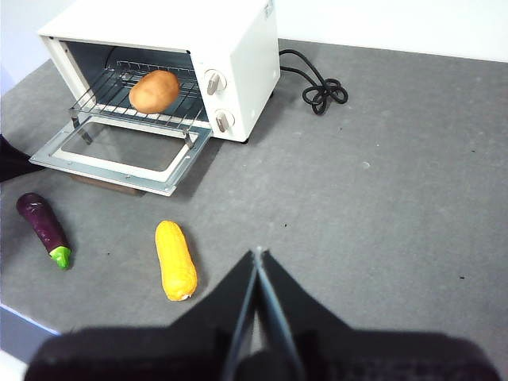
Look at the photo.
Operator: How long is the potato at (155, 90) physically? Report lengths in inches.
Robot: 3.4 inches
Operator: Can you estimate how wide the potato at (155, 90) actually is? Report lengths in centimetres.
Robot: 6.1 centimetres
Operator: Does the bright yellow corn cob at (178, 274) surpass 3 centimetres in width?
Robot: Yes
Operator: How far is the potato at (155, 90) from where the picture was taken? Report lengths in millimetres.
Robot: 586 millimetres
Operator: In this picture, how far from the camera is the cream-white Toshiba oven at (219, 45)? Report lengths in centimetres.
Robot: 52.6 centimetres
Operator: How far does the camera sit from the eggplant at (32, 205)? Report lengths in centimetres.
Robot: 58.5 centimetres
